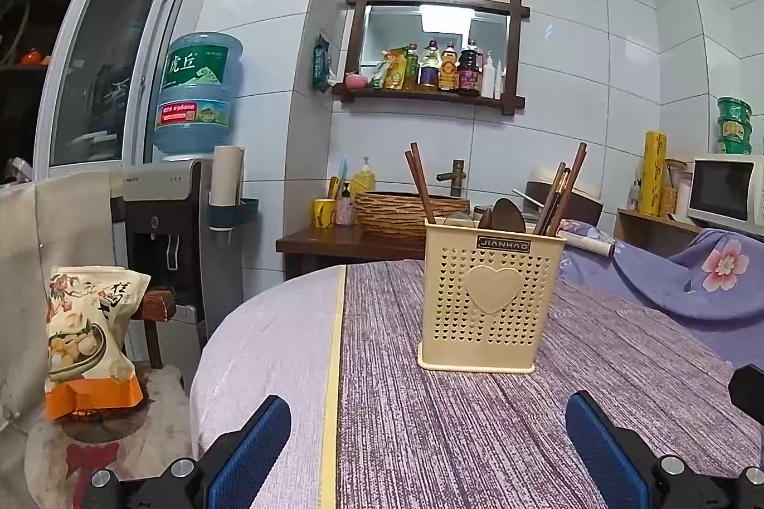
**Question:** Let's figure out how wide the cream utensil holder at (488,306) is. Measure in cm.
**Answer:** 13.1 cm.

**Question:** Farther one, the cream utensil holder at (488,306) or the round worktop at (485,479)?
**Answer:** The cream utensil holder.

